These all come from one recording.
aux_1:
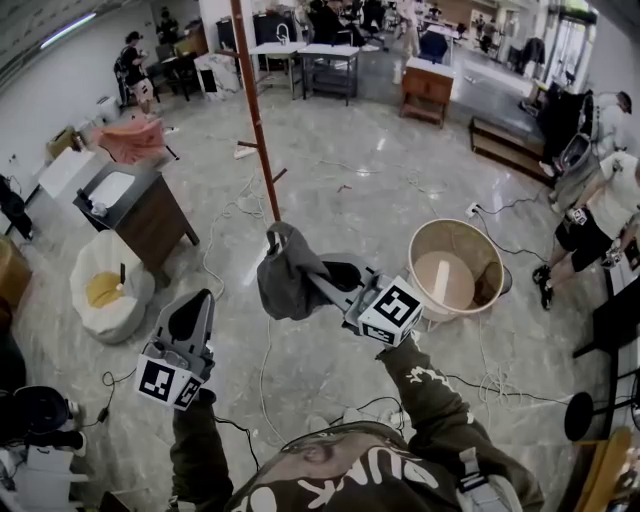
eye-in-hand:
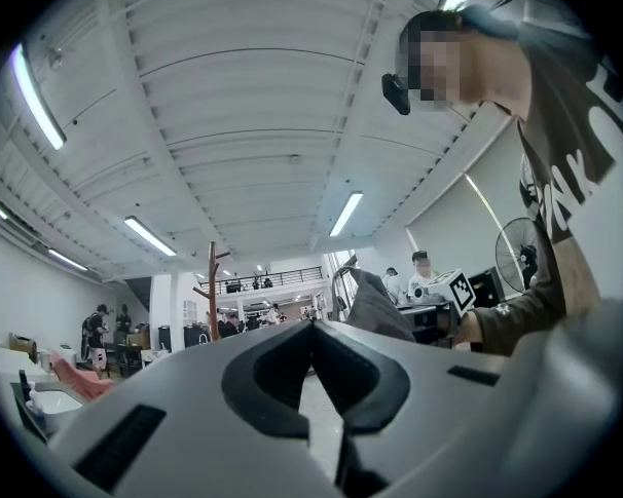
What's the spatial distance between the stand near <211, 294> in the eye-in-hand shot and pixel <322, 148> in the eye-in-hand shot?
Best guess: 1.8 m.
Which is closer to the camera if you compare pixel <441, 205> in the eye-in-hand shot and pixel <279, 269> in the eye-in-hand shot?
Pixel <441, 205> in the eye-in-hand shot is closest.
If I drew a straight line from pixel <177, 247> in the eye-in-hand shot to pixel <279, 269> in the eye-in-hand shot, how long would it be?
3.1 m
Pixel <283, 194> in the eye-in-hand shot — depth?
It's roughly 2.2 m from the lens.
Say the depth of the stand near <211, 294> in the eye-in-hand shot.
0.7 m from the camera.
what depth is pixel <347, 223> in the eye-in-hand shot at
Roughly 3.5 m from the viewpoint.
